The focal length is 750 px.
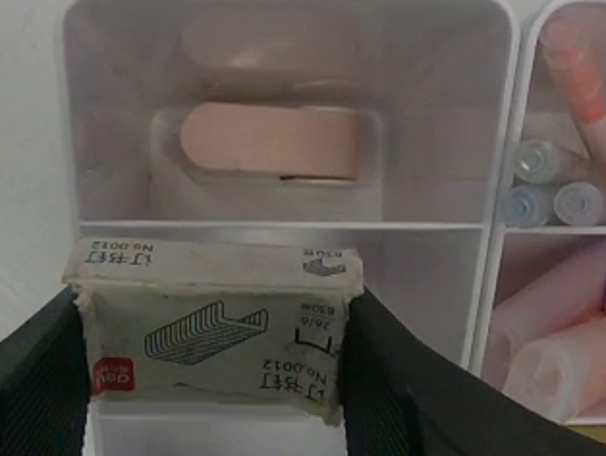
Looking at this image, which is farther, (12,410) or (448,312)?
(448,312)

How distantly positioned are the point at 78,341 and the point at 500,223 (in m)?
0.10

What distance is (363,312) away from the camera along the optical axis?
0.12 metres

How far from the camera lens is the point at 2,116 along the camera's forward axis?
277 mm

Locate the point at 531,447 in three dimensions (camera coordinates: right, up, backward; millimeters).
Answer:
(23, -22, -77)

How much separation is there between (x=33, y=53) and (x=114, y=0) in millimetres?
144

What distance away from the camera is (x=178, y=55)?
0.19 meters

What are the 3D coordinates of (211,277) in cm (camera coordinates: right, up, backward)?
(-1.6, -0.9, -13.1)

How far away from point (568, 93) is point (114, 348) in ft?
0.39

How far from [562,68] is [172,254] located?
9.5cm

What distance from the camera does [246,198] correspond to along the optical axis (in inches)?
11.04

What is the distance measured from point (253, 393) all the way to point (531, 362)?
72 millimetres

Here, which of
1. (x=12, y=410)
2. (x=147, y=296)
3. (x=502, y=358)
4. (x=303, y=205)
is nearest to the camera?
(x=12, y=410)

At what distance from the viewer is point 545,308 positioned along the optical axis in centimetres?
22.0

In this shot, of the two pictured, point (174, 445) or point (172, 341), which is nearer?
point (172, 341)

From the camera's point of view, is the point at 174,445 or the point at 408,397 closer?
the point at 408,397

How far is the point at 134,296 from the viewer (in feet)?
0.42

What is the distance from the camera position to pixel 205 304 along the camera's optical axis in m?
0.13

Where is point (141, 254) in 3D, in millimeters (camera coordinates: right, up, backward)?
(-29, -5, -134)

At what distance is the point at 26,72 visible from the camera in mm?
278

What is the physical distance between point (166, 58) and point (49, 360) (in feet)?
0.36

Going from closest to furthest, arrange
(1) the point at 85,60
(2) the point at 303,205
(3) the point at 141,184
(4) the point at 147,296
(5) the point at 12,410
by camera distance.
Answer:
(5) the point at 12,410, (4) the point at 147,296, (1) the point at 85,60, (3) the point at 141,184, (2) the point at 303,205

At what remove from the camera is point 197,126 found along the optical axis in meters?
0.24
